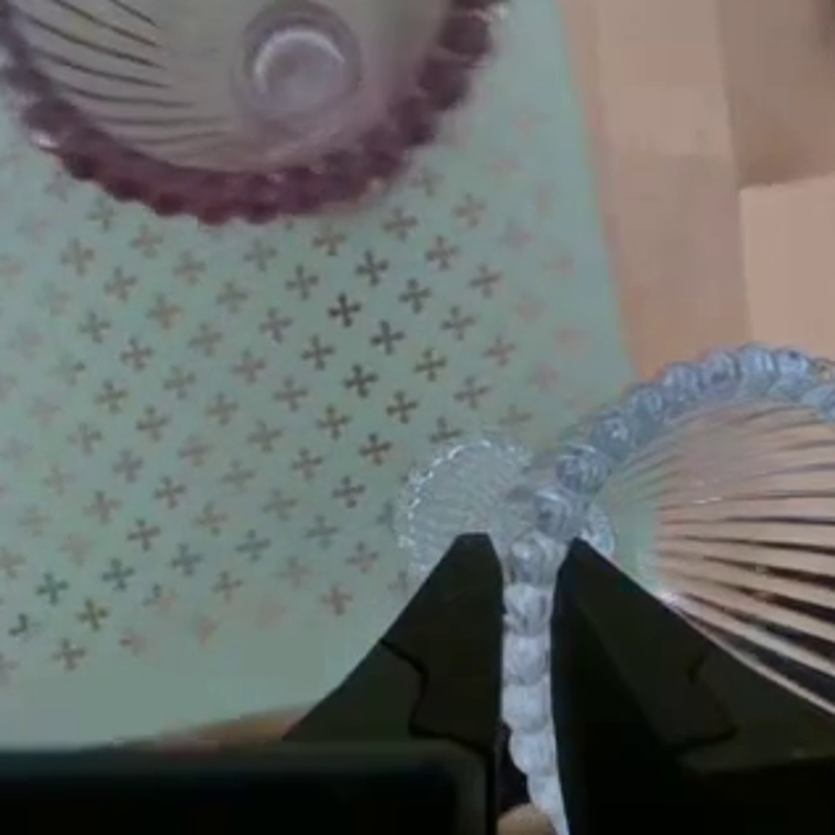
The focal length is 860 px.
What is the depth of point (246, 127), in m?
0.187
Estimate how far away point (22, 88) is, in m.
0.184
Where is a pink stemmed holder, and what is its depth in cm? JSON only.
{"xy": [230, 88], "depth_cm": 18.8}
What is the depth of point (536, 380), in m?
0.191
